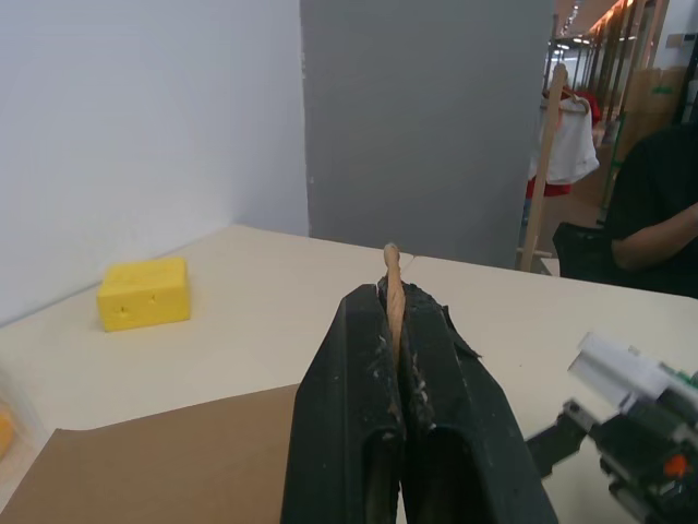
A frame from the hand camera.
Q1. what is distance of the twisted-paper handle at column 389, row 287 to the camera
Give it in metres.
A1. 0.083

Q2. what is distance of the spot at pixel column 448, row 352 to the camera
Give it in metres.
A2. 0.068

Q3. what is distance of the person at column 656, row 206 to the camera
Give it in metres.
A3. 0.903

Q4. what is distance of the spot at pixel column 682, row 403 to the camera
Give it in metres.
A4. 0.183

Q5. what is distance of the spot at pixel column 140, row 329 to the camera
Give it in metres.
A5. 0.533

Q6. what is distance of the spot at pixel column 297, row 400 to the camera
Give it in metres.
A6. 0.063

